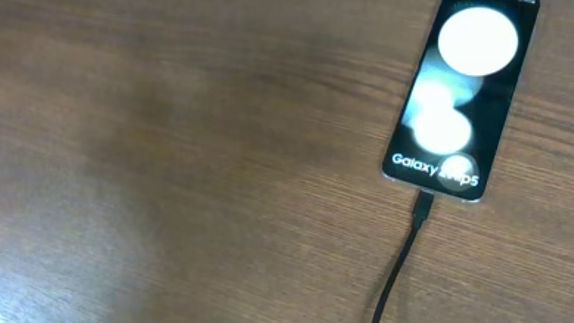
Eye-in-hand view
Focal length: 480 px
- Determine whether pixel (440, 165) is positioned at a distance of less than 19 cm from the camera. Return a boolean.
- False
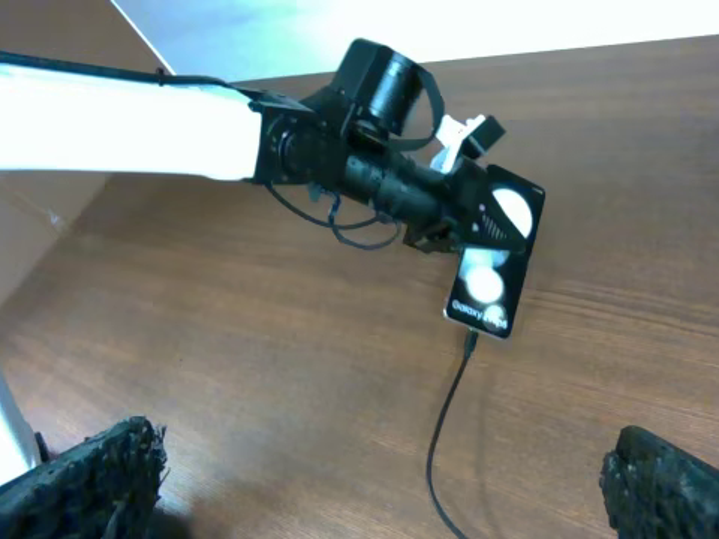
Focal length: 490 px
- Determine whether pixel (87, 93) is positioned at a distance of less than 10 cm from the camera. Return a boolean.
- False
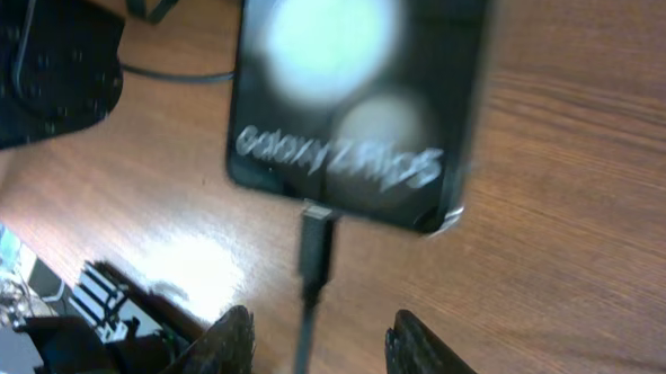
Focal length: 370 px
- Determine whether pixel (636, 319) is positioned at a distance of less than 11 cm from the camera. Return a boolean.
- False
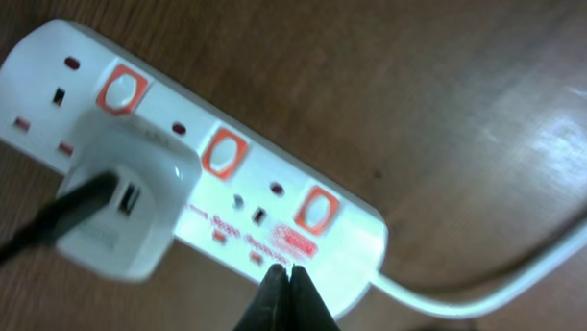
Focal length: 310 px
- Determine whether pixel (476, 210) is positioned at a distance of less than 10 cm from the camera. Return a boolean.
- False
